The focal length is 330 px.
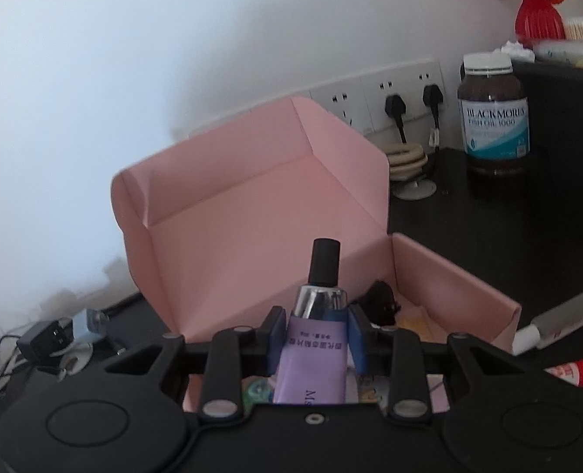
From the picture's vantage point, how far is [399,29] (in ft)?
1.403

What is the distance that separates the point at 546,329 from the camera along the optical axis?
157 mm

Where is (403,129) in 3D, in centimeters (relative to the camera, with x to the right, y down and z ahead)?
(17.9, -17.4, 48.2)

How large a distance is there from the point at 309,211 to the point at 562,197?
0.313m

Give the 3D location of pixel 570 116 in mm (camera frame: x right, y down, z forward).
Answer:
(373, -165, 295)

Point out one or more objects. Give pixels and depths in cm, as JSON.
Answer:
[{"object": "open pink cardboard box", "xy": [245, 223], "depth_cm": 24.7}, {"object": "dark desktop", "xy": [510, 232], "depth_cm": 27.5}]

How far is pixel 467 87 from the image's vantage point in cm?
33.8

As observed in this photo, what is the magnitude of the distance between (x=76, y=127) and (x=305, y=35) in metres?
0.324

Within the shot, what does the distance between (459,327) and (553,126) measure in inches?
14.49

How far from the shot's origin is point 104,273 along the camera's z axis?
396 mm

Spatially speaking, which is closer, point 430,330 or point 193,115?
point 430,330

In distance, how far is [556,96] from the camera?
30.3 centimetres

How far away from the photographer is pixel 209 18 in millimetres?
336

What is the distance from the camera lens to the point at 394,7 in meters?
0.410

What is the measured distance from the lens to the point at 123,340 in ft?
1.031

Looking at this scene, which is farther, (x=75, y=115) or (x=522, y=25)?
(x=522, y=25)

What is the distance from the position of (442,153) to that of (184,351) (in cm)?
52.0

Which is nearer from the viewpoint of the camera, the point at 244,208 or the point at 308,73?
the point at 244,208
